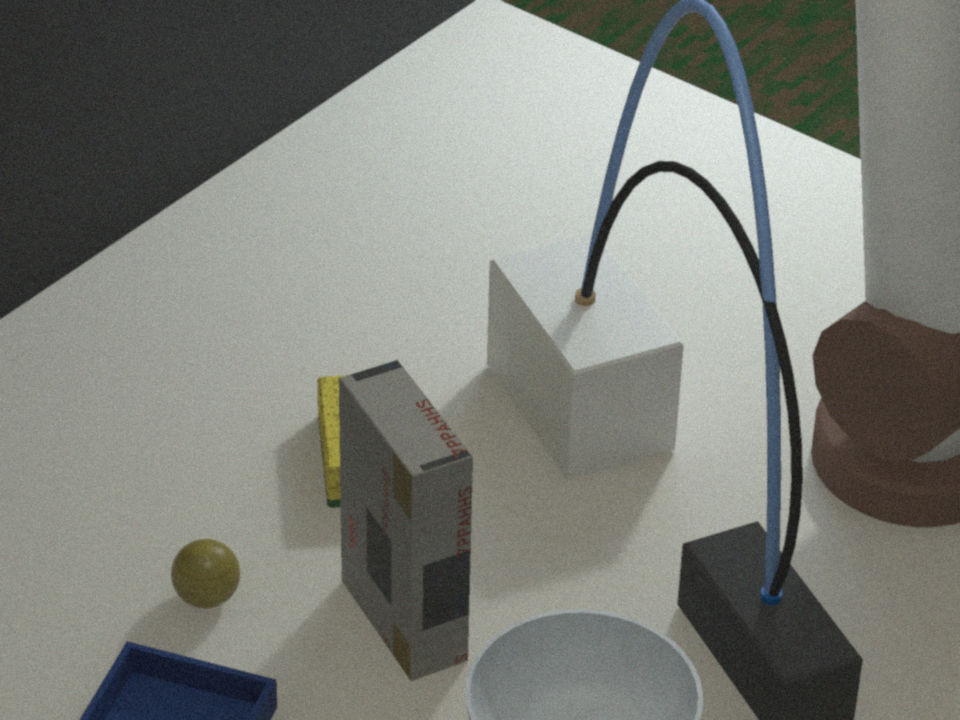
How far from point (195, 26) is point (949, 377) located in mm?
606

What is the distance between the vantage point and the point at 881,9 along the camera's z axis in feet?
5.582

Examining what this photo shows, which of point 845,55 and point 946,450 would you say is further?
point 845,55

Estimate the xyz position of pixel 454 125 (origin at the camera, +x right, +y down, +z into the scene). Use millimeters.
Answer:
(-19, -177, 2211)

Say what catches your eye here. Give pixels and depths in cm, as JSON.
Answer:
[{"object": "box", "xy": [405, 518], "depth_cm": 168.5}]

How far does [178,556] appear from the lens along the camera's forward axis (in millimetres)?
1789

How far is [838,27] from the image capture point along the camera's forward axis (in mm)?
3666

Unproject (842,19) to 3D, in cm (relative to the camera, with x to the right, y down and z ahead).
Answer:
(45.7, -42.9, 368.1)

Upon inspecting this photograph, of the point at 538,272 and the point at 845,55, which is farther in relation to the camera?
the point at 845,55

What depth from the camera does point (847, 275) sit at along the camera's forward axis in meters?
2.078

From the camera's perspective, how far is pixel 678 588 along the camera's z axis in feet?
5.920

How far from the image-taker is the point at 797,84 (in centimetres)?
356.6

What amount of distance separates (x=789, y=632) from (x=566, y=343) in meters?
0.258

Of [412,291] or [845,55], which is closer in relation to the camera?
[412,291]

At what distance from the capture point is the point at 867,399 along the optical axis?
6.041 ft

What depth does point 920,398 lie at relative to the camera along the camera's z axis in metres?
1.806

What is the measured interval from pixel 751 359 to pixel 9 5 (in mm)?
553

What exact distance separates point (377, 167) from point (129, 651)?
1.789 ft
